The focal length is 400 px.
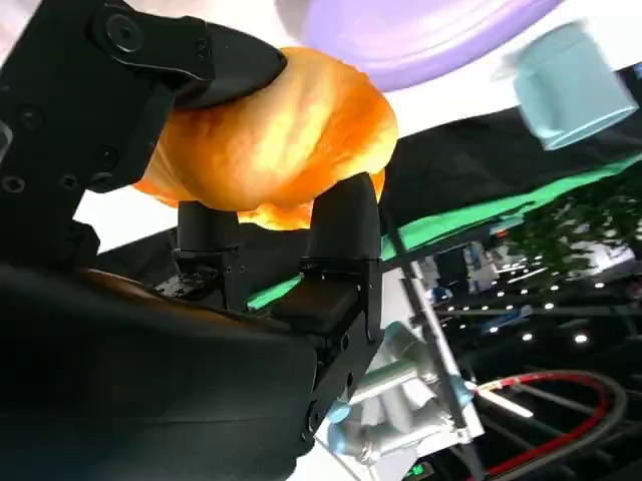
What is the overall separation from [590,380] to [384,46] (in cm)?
492.0

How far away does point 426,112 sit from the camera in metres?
0.44

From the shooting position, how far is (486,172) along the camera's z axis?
0.84m

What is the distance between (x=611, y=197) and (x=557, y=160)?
324.3 cm

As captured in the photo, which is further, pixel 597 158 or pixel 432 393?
pixel 432 393

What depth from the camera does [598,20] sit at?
1.227 ft

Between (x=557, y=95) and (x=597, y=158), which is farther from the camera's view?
(x=597, y=158)

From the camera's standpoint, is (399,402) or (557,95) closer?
(557,95)

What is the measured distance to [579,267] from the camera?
3616 mm

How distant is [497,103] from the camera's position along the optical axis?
50.7 cm

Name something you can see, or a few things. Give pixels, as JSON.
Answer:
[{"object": "bread", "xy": [272, 140]}]

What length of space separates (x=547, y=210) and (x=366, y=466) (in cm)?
320.6

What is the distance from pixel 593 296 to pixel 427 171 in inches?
166.74

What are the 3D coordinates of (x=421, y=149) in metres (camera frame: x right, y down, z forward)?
(0.219, -0.206, 0.855)

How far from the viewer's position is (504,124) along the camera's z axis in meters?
0.84

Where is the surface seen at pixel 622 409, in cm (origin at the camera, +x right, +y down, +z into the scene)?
(286.2, 157.4, 369.9)

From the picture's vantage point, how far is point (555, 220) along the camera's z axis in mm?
3648

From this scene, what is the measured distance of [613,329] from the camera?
13.251ft
